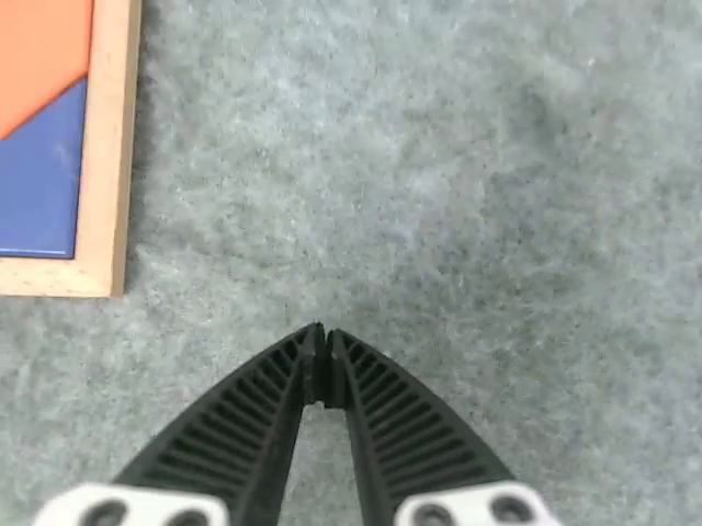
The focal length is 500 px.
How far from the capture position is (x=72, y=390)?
13.8 cm

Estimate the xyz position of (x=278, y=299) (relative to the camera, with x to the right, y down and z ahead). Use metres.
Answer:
(-0.020, 0.013, 0.147)

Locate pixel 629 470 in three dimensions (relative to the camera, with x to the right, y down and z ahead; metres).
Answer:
(0.088, 0.066, 0.155)

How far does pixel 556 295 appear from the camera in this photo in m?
0.158

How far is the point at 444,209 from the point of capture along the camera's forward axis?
0.156m

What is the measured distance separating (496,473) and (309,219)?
3.61 inches

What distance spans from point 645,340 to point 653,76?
0.088 m

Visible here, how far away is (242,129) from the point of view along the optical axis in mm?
152

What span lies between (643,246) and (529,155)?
0.048m

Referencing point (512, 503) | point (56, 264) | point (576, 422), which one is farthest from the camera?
point (576, 422)

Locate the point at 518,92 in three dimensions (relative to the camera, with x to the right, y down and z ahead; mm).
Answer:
(56, -53, 162)

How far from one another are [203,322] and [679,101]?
0.171 m

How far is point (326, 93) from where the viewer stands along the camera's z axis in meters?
0.156

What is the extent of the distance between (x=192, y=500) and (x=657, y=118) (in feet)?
0.583

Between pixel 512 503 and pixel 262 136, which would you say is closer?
pixel 512 503

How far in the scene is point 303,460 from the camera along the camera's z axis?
0.142 m

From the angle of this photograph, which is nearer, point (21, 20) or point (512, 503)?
point (512, 503)

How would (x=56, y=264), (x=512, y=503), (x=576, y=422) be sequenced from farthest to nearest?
(x=576, y=422)
(x=56, y=264)
(x=512, y=503)

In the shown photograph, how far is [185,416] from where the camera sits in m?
0.091

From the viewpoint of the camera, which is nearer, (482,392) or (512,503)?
(512,503)

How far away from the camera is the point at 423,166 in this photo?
0.515 ft

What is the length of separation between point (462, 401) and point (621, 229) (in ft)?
0.251

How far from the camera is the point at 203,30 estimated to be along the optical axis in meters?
0.153
